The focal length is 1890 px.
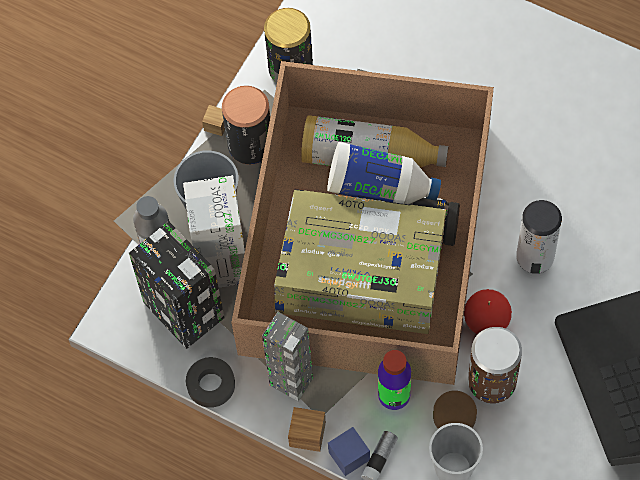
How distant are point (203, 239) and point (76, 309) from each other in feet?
2.818

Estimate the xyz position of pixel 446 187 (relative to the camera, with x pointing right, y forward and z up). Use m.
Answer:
(0.180, 2.694, 0.075)

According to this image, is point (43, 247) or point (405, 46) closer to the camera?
point (405, 46)

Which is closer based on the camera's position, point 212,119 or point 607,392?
point 607,392

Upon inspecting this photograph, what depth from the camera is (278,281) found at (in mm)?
2482

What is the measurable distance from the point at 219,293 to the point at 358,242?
0.200 meters

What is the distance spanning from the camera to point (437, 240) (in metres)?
2.527

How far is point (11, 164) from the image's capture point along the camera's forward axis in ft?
11.221

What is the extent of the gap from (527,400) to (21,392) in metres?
1.043

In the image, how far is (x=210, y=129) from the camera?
2735 millimetres

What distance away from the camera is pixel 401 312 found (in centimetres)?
248.3

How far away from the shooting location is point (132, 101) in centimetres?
346.7

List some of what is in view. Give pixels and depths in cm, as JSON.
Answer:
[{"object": "box", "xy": [359, 261], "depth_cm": 250.4}]

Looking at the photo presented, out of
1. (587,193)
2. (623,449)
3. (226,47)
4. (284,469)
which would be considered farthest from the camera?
(226,47)

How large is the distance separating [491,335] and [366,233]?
21.9 cm

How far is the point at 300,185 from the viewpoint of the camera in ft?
8.866

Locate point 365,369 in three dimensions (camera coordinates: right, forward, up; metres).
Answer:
(0.062, 2.572, -0.176)

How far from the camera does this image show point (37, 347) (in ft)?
10.728
